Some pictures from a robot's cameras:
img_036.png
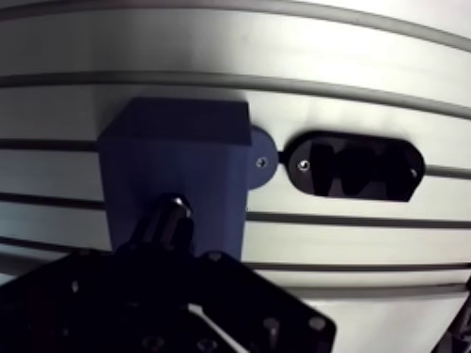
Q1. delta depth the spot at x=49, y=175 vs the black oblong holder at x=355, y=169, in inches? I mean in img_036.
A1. 1.6

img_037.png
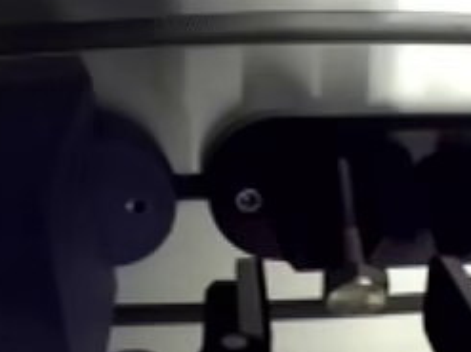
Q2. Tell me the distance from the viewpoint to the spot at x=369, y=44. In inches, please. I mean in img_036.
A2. 8.1

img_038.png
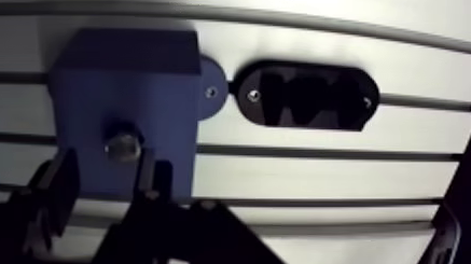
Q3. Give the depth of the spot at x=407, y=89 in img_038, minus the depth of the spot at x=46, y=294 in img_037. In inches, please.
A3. 5.4

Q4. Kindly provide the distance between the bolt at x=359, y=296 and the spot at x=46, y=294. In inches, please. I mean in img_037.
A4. 3.0

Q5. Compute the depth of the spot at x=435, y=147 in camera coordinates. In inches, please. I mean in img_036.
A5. 9.4

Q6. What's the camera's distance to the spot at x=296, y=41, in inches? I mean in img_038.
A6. 10.4

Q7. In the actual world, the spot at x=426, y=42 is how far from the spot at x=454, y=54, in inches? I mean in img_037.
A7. 0.4

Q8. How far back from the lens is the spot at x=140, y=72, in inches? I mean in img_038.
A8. 7.5

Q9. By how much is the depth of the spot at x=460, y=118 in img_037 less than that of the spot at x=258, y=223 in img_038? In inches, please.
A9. 5.1

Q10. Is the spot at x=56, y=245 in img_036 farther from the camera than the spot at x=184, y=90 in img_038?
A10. yes

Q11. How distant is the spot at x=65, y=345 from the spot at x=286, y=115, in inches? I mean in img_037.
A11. 3.7

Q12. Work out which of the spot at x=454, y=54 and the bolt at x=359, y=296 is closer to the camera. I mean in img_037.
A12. bolt at x=359, y=296

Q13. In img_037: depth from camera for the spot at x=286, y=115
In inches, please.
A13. 8.5

